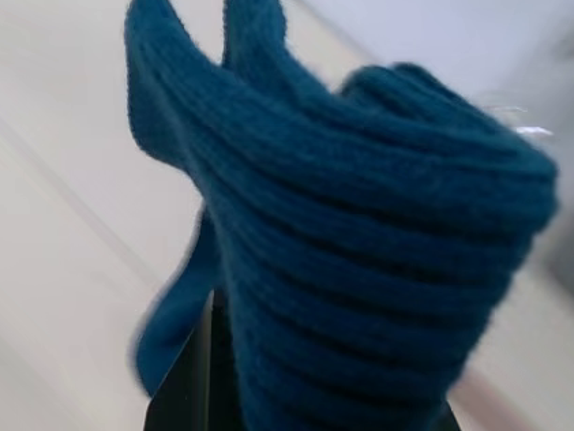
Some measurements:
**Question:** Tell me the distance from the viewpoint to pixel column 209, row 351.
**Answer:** About 69 mm from the camera.

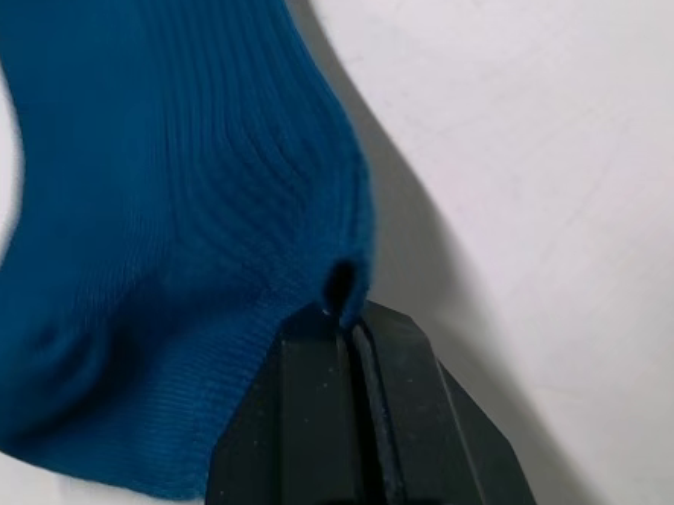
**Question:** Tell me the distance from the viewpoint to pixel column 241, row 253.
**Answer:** About 109 mm from the camera.

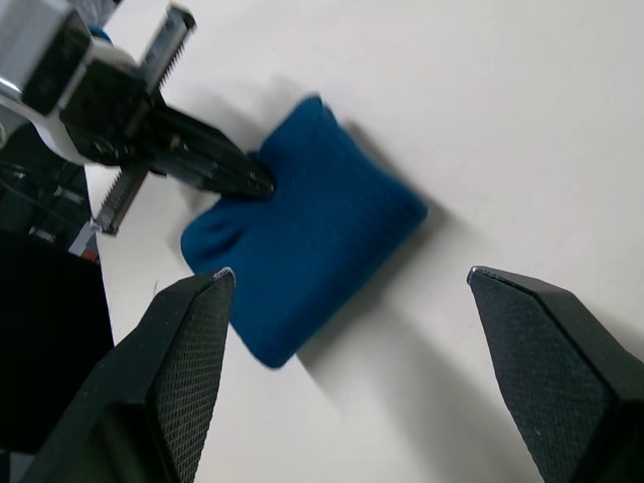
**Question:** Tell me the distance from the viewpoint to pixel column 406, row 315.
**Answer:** About 144 mm from the camera.

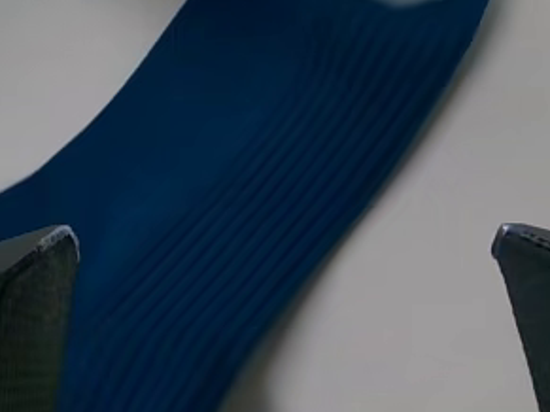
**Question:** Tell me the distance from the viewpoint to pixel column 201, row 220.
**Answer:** About 166 mm from the camera.

